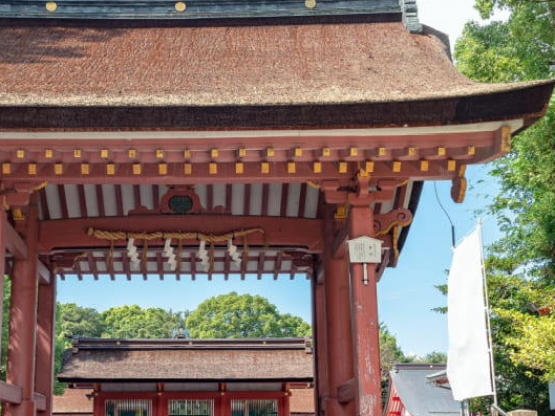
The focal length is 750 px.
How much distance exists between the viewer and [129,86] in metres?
9.50

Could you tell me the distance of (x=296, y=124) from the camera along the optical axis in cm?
850

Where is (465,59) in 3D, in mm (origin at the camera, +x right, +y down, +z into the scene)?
(5165, -4167, 21725)

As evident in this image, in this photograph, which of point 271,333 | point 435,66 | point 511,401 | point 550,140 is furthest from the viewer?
point 271,333

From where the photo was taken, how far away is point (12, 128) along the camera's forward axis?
808 centimetres

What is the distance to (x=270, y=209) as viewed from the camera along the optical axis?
12.5 meters

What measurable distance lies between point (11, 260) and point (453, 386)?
23.9ft

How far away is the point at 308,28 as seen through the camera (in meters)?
12.7

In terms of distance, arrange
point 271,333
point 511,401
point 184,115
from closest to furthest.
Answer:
1. point 184,115
2. point 511,401
3. point 271,333

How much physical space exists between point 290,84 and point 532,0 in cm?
1383

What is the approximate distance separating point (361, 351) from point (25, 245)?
5267 mm

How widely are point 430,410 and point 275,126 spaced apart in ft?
75.6

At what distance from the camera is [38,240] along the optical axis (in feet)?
37.0

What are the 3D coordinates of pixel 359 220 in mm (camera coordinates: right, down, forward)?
(977, 154, 9378)

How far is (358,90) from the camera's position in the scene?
9.19m

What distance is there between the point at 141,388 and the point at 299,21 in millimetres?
11595

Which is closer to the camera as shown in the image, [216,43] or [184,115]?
[184,115]

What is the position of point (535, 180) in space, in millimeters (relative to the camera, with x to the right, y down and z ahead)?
(6437, -692, 19904)

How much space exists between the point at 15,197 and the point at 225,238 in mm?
3557

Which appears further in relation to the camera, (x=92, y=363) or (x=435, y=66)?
(x=92, y=363)

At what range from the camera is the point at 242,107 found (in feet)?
27.6

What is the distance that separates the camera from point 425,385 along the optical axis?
3179cm

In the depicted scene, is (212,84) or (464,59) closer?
(212,84)
